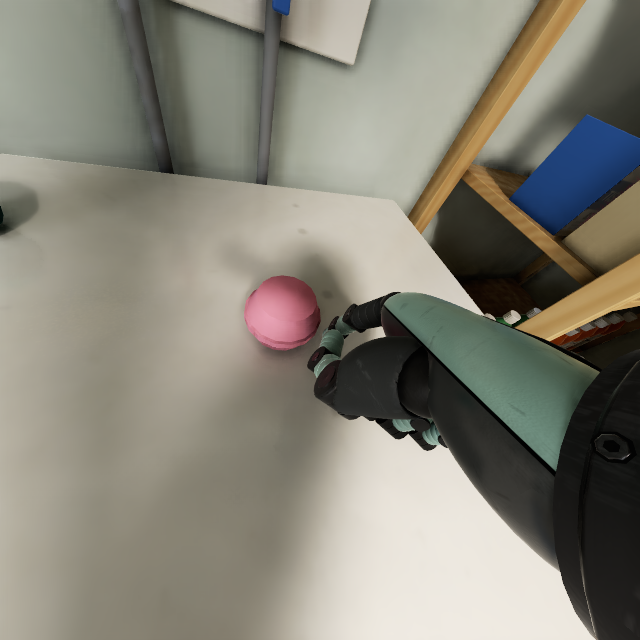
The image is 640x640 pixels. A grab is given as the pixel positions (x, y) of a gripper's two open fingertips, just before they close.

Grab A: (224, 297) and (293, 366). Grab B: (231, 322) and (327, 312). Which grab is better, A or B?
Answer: B

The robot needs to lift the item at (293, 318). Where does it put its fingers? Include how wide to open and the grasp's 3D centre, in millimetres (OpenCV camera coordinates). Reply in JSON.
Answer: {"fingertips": [[230, 305], [330, 330]], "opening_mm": 87, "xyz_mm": [-32, -1, 202]}

